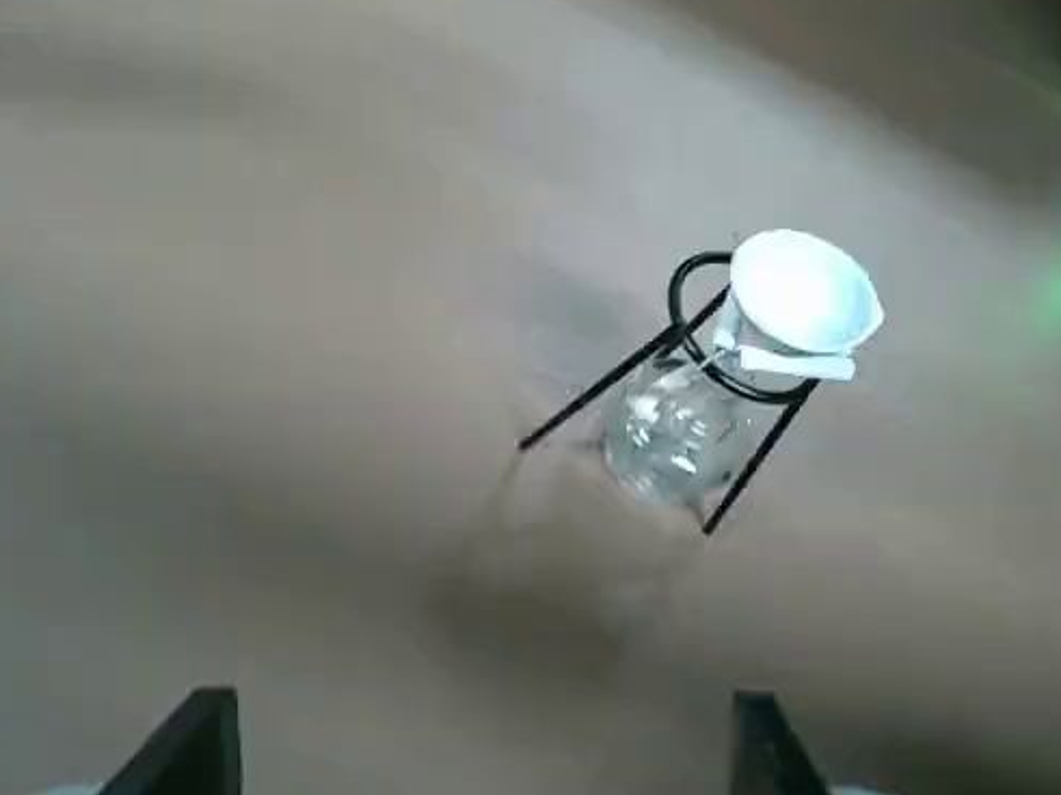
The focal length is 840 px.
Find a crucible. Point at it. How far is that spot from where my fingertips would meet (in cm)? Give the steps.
Where the fingertips would meet: at (490, 703), depth ≈ 15.6 cm
Crucible: at (807, 290), depth ≈ 35.8 cm
Ahead = object depth − fingertip depth = 35.8 − 15.6 = 20.2 cm
Right of the fingertips ≈ 12.5 cm
Down from the fingertips ≈ -11.1 cm
Distance = √(ahead² + right² + down²) = √(20.2² + 12.5² + (-11.1)²) = 26.2 cm
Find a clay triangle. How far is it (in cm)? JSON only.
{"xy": [794, 364], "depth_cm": 36.1}
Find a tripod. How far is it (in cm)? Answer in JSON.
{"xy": [759, 456], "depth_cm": 41.9}
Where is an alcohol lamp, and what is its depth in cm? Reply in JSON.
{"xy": [675, 435], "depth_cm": 45.7}
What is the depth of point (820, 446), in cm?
54.4
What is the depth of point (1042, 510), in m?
0.598
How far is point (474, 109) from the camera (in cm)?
57.2
